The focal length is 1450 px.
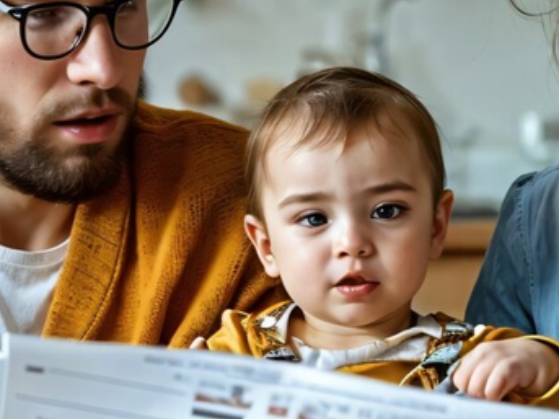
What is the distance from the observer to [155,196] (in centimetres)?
174

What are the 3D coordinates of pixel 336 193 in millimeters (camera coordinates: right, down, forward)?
(62, -18, 1569)

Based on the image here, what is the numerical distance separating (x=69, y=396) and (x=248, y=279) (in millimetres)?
625

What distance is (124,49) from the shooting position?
160 centimetres

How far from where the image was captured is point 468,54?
4.77 meters

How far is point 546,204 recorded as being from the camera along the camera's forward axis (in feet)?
5.80

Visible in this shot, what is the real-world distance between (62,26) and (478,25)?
10.9 feet

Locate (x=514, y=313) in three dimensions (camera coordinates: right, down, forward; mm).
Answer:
(280, 125, 1718)

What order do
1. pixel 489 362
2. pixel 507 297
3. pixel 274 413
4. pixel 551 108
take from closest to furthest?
pixel 274 413, pixel 489 362, pixel 507 297, pixel 551 108

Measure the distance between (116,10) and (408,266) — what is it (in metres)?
0.42

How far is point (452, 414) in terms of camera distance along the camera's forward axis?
108 cm

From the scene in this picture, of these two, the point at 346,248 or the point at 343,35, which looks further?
the point at 343,35

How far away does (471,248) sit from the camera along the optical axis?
124 inches

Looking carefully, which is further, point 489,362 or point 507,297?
point 507,297

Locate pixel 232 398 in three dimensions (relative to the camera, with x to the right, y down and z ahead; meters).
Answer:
(-0.04, 0.14, 1.10)

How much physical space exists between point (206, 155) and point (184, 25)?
3042 mm

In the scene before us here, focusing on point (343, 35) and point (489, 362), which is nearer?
point (489, 362)

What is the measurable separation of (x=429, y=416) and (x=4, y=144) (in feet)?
2.48

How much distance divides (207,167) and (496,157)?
9.98ft

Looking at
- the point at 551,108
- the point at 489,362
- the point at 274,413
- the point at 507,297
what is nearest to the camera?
the point at 274,413

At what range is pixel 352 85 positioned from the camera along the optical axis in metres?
1.62

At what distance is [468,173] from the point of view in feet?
15.3

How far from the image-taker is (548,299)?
5.65ft
